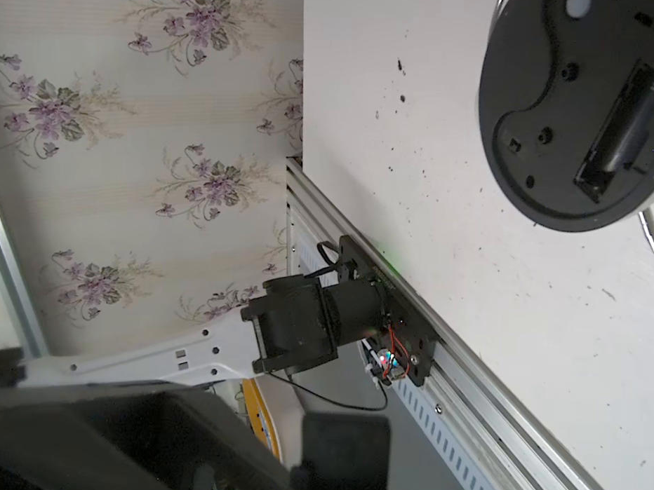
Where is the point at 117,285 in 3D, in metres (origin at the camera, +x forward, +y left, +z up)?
(0.736, 0.305, -0.059)

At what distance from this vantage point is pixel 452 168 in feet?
1.243

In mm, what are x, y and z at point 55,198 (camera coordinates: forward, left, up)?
(650, 342, 53)

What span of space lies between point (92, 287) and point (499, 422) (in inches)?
23.64

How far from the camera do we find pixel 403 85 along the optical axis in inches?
16.71

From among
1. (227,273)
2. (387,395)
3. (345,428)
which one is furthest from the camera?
(227,273)

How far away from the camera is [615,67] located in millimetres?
190

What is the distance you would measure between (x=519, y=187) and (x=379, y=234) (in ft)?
0.862

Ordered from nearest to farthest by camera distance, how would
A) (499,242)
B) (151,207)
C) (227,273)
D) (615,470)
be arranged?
(615,470), (499,242), (151,207), (227,273)

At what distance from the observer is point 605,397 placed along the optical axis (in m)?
0.271

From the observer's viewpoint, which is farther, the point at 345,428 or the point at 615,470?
the point at 615,470

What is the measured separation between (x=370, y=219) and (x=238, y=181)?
0.936ft

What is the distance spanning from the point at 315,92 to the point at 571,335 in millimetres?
425

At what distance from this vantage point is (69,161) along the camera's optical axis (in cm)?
63.8

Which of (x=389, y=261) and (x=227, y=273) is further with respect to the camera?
(x=227, y=273)

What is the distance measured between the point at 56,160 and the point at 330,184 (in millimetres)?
339

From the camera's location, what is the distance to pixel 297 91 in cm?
70.9

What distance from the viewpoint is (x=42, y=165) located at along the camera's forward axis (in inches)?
24.75

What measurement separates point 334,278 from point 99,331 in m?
0.389

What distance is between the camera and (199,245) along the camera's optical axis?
75.8 cm

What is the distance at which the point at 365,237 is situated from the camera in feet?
1.769

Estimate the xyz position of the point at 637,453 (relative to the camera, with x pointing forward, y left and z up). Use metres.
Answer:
(0.256, -0.185, -0.116)

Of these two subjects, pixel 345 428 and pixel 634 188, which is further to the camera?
pixel 634 188
